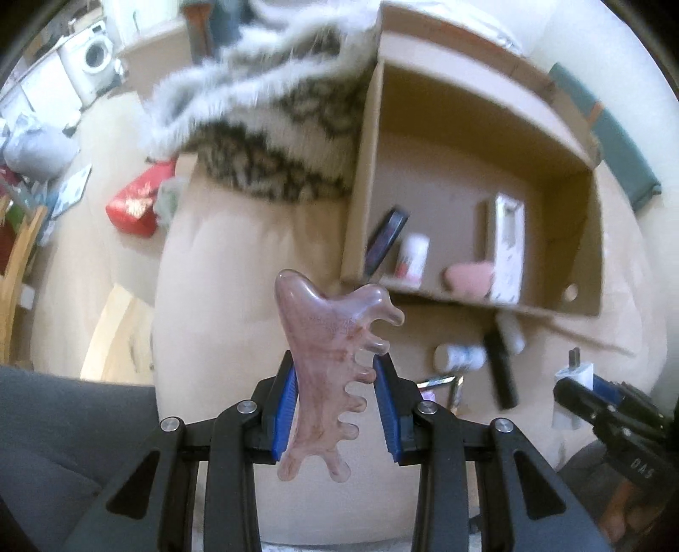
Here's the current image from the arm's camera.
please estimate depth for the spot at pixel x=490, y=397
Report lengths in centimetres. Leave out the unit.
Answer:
21.5
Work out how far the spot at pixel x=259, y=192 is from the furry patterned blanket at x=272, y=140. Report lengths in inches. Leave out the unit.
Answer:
2.3
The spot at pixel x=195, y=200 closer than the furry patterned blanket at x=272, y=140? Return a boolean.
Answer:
False
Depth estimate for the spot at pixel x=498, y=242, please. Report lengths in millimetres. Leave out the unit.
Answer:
237
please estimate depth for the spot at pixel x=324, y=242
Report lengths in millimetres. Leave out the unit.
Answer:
243
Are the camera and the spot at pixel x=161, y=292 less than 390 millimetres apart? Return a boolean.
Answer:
True
